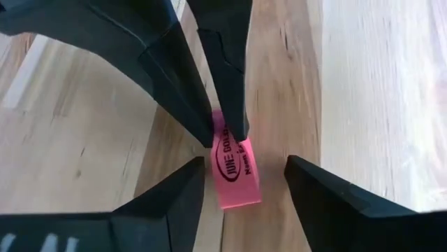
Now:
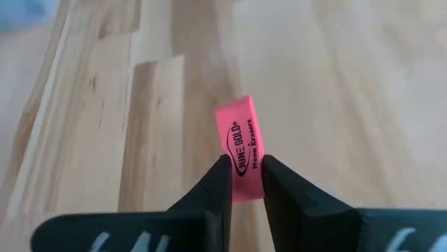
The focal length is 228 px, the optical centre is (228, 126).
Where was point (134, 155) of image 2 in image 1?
hidden
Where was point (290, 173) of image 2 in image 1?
on the gripper
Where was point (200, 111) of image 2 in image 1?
[268, 47]
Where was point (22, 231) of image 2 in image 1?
[21, 129]
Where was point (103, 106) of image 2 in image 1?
hidden
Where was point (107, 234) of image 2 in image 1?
on the gripper
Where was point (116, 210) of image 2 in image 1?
[148, 133]
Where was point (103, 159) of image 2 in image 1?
hidden
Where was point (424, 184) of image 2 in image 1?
out of view
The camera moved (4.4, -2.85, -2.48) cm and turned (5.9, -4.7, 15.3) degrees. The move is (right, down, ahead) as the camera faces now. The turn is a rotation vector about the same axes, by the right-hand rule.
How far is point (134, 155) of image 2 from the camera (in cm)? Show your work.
Same point in image 1: hidden, so can't triangulate
Estimated depth ~ 15.8 cm
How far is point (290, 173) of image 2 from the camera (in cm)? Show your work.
Same point in image 1: it moves with the camera, so can't triangulate
Estimated depth ~ 8.4 cm
